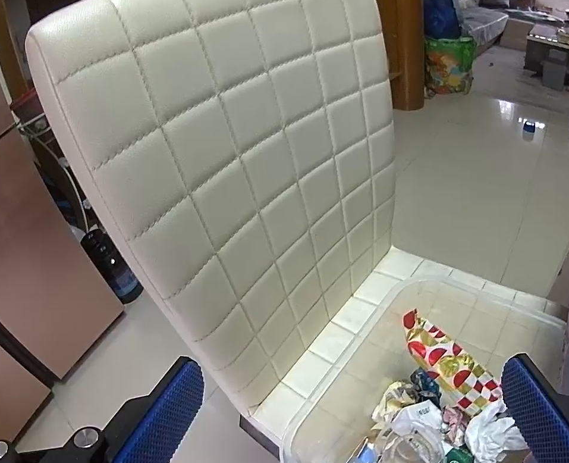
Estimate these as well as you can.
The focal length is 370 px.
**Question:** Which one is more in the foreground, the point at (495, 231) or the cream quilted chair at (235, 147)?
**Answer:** Closer: the cream quilted chair at (235, 147)

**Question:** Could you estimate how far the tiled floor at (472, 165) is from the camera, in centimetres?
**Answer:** Its depth is about 158.5 cm.

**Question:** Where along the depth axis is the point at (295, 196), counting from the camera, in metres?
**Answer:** That's 0.399 m.

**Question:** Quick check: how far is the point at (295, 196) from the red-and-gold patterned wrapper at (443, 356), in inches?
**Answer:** The distance is about 9.2 in.

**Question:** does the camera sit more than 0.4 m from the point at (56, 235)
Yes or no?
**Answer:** Yes.

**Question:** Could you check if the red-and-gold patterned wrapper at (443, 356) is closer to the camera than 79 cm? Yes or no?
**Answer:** Yes.

